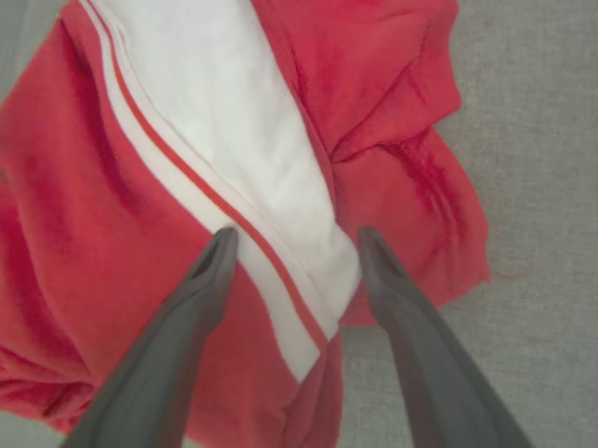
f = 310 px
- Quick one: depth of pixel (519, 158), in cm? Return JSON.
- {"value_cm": 12.0}
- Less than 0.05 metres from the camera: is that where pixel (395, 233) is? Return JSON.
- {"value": false}
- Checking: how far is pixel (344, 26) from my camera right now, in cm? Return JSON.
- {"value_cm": 11.6}
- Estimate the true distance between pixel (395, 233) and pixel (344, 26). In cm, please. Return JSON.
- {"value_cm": 8.4}
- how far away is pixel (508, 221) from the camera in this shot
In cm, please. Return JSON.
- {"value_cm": 12.0}
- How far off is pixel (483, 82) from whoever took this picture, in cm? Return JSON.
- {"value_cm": 12.3}
